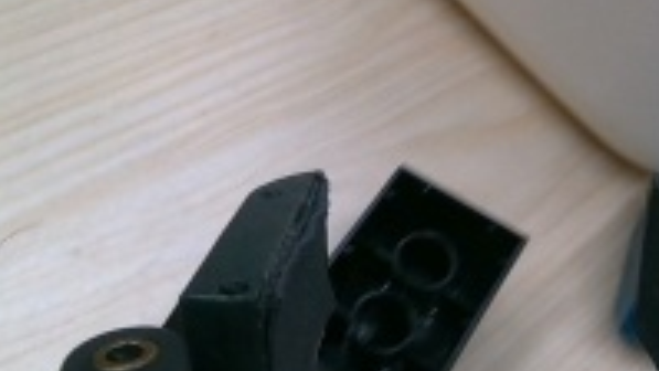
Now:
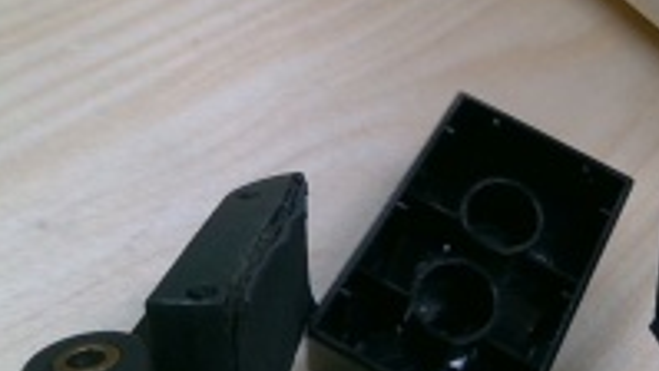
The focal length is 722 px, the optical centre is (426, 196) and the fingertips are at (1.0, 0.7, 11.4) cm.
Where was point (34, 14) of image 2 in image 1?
[80, 84]
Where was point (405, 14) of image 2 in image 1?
[374, 95]
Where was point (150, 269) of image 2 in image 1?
[159, 290]
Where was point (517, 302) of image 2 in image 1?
[436, 327]
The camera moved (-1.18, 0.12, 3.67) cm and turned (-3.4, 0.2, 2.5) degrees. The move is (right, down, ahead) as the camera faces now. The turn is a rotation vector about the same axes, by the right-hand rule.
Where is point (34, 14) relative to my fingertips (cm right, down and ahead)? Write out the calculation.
Match in image 1: (80, 84)
Lens distortion: small
Without the rotation = (80, 84) rotated by (3.4, -0.2, -2.5) degrees = (68, 55)
Shift in y = 55 - 14 = 41 px
Pixels from centre = 55 - 196 = -141 px
Depth = (focal length · move down - pixels from centre · move ahead) / shift = (722 · 0.12 - (-141) · 3.67) / 41 = (86.64 - (-517.47)) / 41 = 604.11 / 41 = 14.7 cm
Right of the camera = (x - centre x) · depth / focal length = (34 - 426) · 14.7 / 722 = -8.0 cm
Down from the camera = (y - centre y) · depth / focal length = (14 - 196) · 14.7 / 722 = -3.7 cm
Offset = (right, down, depth) - fingertips = (-8.0, -3.7, 14.7) - (1.0, 0.7, 11.4) = (-9.0, -4.4, 3.3) cm
Is that point where the fingertips would close? no
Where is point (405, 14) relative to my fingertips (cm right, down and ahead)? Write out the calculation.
Match in image 1: (374, 95)
Lens distortion: small
Without the rotation = (374, 95) rotated by (3.4, -0.2, -2.5) degrees = (366, 53)
Shift in x = 366 - 405 = -39 px
Pixels from centre = 366 - 426 = -60 px
Depth = (focal length · move right - pixels from centre · move ahead) / shift = (722 · (-1.18) - (-60) · 3.67) / (-39) = (-851.96 - (-220.2)) / (-39) = -631.76 / (-39) = 16.2 cm
Right of the camera = (x - centre x) · depth / focal length = (405 - 426) · 16.2 / 722 = -0.5 cm
Down from the camera = (y - centre y) · depth / focal length = (14 - 196) · 16.2 / 722 = -4.1 cm
Offset = (right, down, depth) - fingertips = (-0.5, -4.1, 16.2) - (1.0, 0.7, 11.4) = (-1.5, -4.8, 4.8) cm
Is that point where the fingertips would close? no
